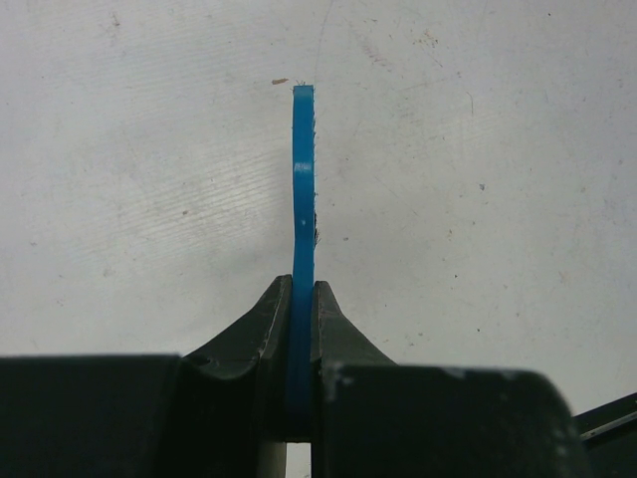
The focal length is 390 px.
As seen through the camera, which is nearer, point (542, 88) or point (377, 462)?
point (377, 462)

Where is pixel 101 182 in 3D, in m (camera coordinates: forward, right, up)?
(0.287, -0.159, 0.045)

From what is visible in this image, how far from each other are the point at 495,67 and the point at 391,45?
9.0cm

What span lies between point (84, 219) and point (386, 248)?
23.1cm

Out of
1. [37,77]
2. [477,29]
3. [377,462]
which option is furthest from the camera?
[477,29]

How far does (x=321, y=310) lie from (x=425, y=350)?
0.805 feet

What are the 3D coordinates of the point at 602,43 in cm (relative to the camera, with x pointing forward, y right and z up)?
(33.3, 24.6, 17.2)

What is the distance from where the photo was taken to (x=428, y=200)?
1.048 feet

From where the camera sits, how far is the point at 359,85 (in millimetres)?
308

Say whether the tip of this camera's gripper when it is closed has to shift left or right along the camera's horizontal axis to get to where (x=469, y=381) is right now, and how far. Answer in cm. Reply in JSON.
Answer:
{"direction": "right", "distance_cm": 1.8}

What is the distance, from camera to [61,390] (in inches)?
1.29

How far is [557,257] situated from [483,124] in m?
0.132

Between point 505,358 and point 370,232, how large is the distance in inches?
6.39

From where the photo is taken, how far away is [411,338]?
32.3 centimetres

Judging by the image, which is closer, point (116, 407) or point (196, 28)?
point (116, 407)

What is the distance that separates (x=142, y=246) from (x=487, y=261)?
0.908 ft

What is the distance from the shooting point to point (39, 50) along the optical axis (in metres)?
0.277

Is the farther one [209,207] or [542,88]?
[542,88]

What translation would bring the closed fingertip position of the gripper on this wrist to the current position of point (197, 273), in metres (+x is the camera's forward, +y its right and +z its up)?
(0.150, -0.086, -0.006)

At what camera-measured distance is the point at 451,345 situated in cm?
32.8

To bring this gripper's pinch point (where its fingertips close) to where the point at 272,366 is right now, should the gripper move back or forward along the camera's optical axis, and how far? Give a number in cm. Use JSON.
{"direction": "back", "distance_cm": 8.1}

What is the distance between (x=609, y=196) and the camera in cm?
34.0

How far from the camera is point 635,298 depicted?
0.348 metres

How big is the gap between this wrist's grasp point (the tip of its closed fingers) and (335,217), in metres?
0.167

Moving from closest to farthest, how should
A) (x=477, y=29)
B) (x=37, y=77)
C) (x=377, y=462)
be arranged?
(x=377, y=462), (x=37, y=77), (x=477, y=29)

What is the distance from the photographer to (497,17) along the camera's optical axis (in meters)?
0.320

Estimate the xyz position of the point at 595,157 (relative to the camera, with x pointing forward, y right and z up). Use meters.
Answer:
(0.337, 0.243, 0.075)
